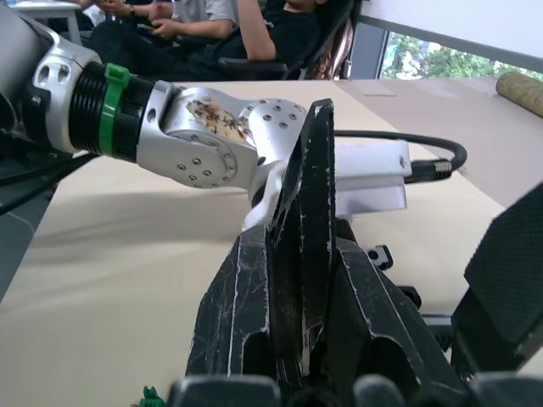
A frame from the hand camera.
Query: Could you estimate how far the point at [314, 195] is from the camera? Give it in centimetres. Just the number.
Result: 7.3
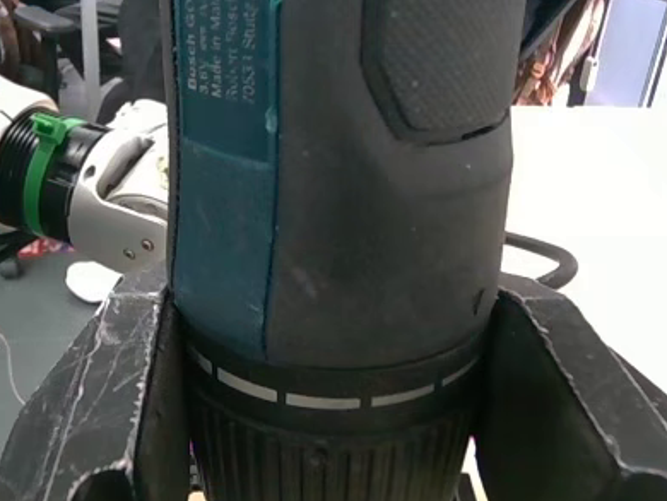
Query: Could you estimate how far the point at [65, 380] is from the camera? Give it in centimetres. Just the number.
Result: 6.4
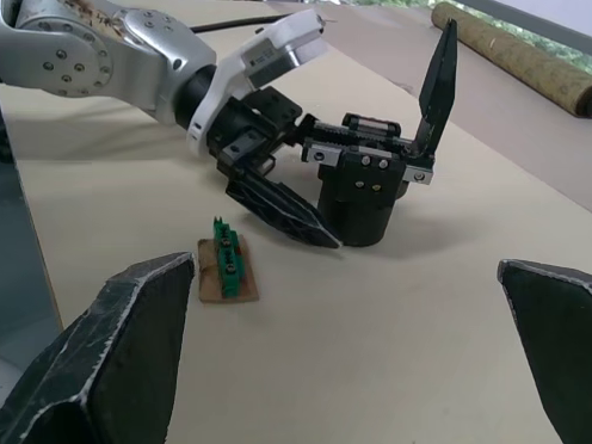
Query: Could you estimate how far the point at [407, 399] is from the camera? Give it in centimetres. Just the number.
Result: 20.2
